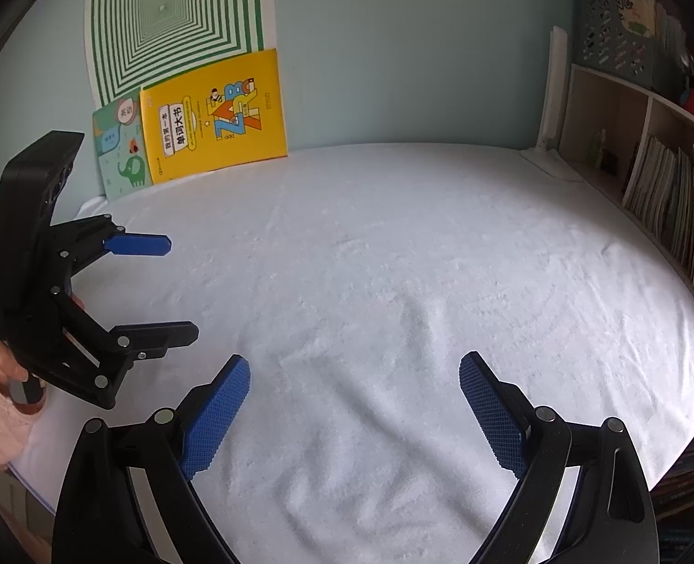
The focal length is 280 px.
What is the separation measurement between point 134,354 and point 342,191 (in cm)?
33.9

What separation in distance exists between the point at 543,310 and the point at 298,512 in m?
0.25

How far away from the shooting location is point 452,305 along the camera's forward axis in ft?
0.75

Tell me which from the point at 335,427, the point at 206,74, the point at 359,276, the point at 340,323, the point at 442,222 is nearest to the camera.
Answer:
the point at 335,427

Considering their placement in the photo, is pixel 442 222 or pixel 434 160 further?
pixel 434 160

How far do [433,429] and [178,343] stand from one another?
0.539 feet

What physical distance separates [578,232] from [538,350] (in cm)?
24.3

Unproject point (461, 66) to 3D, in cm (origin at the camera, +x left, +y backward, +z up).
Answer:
(-23.8, -43.1, 45.8)

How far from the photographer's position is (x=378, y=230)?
1.028 feet

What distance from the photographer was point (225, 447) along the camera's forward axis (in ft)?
0.50

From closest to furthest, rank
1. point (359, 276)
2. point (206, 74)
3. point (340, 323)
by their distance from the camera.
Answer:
1. point (340, 323)
2. point (359, 276)
3. point (206, 74)

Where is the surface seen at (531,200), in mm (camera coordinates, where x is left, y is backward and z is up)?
(-288, -359, 127)

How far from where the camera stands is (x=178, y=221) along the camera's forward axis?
37.4 centimetres

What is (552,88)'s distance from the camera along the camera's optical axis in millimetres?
379

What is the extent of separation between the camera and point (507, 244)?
283 mm

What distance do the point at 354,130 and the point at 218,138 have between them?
0.943 ft

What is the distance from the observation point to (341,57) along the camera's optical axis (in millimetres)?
426

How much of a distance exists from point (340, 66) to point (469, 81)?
0.908 feet

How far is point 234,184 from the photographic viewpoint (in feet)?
1.47

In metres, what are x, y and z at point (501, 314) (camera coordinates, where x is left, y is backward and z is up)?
(-0.133, -0.216, -0.028)

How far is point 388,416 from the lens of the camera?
0.546ft

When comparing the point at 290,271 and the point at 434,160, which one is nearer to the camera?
the point at 290,271
